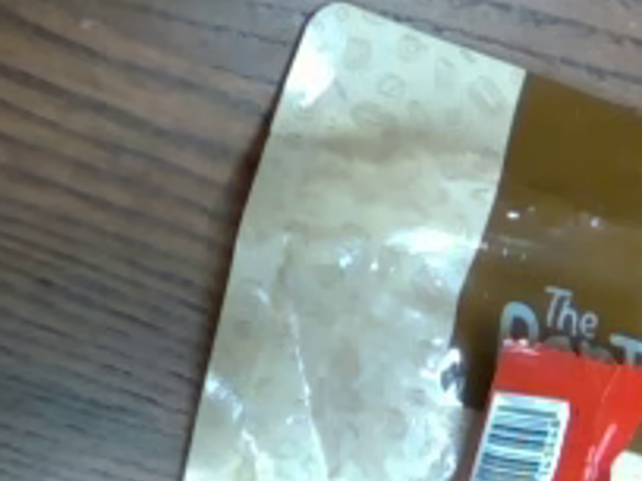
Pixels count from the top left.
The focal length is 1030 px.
In this picture, how far from the camera is the point at (596, 469) (metres)?
It's about 0.199 meters away.
In this picture, how far from the camera is the point at (637, 331) (metres)?
It's about 0.205 meters away.
In this picture, how far from the camera is the point at (461, 447) (metres)?
It's about 0.206 meters away.
